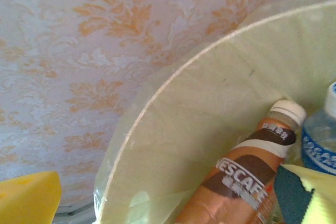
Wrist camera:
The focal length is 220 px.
By how much should the gripper move forward to bring its tips level with the blue-labelled bottle at (327,142)? Report lengths in meters. Tell me briefly.
0.074 m more.
Sideways move to line up with the blue-labelled bottle at (327,142), please. Report lengths in meters. Tell me briefly.
Around 0.131 m to the right.
